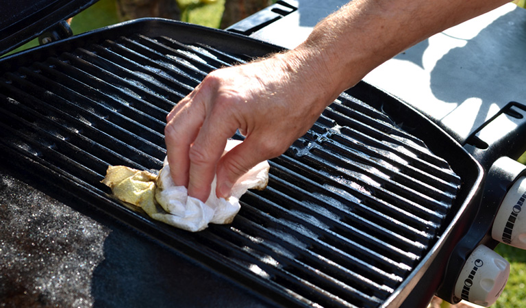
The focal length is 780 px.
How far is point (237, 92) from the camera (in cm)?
75.5
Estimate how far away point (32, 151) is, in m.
0.867
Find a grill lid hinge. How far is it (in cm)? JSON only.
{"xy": [55, 33], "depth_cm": 104.2}
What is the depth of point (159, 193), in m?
0.809
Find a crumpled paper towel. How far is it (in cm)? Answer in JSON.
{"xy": [177, 196], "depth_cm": 80.7}
